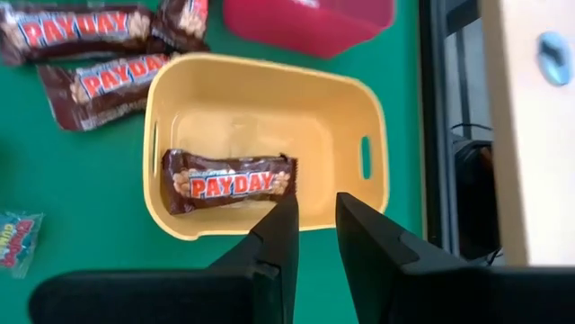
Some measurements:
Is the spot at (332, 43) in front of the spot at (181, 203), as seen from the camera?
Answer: no
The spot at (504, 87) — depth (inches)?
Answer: 13.7 inches
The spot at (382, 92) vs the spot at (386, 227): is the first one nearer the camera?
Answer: no
